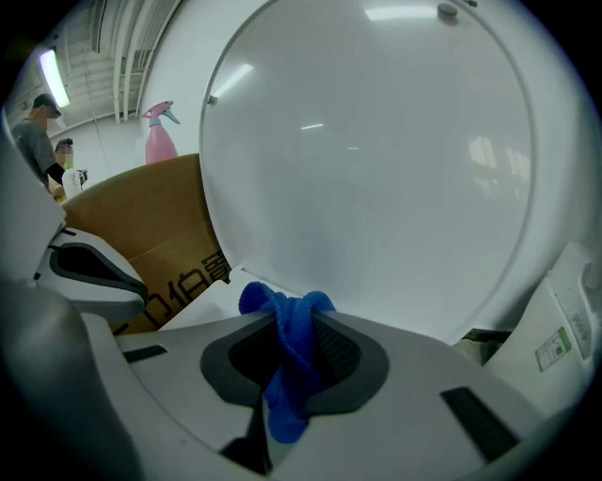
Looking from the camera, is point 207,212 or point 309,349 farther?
point 207,212

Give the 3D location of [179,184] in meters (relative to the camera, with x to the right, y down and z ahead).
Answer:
(-0.205, -0.093, 0.189)

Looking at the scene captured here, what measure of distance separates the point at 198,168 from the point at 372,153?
27.3cm

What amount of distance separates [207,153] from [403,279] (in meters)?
0.290

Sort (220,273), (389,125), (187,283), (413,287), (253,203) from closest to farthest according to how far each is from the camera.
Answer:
(389,125) → (413,287) → (253,203) → (187,283) → (220,273)

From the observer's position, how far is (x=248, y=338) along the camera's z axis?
6.1 cm

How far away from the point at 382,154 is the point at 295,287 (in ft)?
0.552

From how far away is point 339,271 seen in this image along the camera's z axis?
0.431 ft

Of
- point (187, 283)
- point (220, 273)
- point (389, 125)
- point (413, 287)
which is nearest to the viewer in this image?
point (389, 125)

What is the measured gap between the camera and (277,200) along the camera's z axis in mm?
141

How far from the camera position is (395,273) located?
9.9cm

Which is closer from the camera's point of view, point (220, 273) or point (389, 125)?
point (389, 125)

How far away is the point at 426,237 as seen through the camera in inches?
3.04

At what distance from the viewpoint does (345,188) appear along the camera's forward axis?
100mm

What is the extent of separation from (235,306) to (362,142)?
0.252m

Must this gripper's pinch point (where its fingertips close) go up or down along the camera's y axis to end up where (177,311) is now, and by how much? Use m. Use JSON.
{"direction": "down", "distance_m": 0.086}

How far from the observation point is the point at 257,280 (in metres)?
0.227

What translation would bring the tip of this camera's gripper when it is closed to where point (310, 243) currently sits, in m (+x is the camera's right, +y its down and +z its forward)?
(0.017, -0.048, 0.032)

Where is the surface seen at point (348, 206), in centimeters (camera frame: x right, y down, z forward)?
(3.7, -2.5, 10.3)

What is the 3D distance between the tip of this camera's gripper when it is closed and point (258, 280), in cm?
13.6

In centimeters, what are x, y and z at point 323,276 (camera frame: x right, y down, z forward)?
(2.4, 4.0, 14.6)

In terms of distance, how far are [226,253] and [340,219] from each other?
0.232 meters

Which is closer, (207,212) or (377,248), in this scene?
(377,248)

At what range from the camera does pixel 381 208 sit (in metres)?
0.090

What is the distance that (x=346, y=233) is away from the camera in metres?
0.113

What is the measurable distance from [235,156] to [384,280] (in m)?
0.207

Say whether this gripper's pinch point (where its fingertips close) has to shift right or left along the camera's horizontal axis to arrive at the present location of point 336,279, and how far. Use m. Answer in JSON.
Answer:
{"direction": "right", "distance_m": 0.043}
